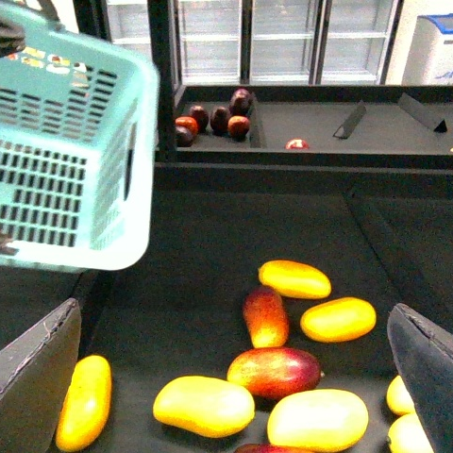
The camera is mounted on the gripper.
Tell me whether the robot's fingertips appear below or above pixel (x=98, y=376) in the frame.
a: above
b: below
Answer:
a
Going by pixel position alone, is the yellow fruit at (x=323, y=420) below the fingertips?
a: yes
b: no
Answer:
a
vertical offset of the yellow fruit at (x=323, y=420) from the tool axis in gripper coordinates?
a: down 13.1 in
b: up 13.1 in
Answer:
a
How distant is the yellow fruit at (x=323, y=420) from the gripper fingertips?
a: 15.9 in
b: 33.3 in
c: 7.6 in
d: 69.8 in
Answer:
a
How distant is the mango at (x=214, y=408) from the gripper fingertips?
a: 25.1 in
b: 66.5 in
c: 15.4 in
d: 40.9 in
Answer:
c
